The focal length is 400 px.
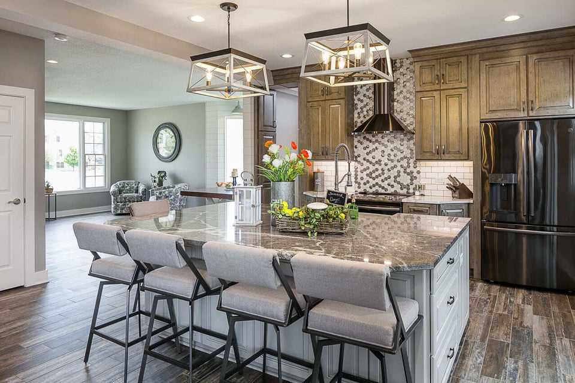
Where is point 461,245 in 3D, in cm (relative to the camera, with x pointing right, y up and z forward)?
(127, -39, 289)

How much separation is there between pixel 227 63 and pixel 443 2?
2039 mm

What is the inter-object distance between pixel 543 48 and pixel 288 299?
4.18 meters

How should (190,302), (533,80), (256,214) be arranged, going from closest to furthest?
1. (190,302)
2. (256,214)
3. (533,80)

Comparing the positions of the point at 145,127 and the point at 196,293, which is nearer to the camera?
the point at 196,293

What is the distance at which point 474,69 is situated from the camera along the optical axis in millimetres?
4637

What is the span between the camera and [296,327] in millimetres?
2385

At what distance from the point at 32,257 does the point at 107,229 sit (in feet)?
8.87

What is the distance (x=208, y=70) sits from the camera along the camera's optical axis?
10.0ft

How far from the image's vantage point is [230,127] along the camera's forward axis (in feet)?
32.3

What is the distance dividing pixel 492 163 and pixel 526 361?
2.34m

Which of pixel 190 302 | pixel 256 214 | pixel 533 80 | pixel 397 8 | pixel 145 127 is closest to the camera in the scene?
pixel 190 302

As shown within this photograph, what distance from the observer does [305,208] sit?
263 centimetres

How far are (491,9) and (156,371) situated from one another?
4.09 metres

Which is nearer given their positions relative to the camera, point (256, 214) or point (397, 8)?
point (256, 214)

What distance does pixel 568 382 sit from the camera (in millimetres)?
2467

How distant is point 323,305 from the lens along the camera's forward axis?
1.91m

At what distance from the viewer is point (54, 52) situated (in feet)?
17.6

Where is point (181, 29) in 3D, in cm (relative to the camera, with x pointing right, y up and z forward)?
(-113, 174, 426)

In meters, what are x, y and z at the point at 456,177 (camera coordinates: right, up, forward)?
(2.18, 0.19, 5.13)

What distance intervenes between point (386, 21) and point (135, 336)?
3688 mm

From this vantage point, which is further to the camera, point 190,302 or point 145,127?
point 145,127

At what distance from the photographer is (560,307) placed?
378 centimetres
